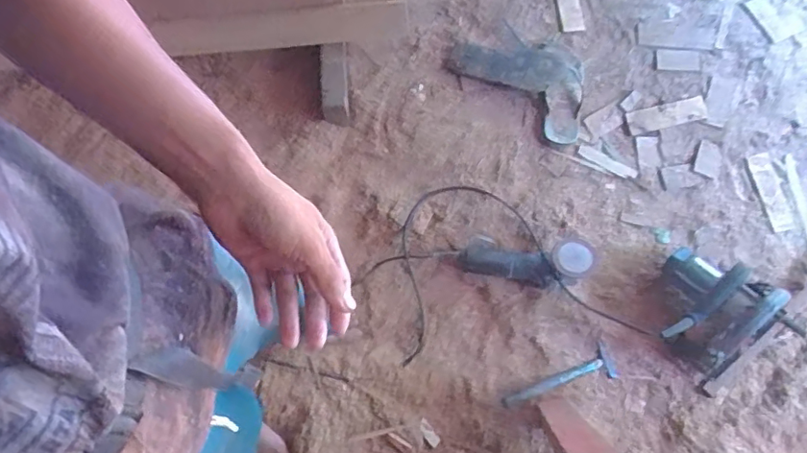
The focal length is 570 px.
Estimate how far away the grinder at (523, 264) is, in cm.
123.9
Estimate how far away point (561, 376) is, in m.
1.199
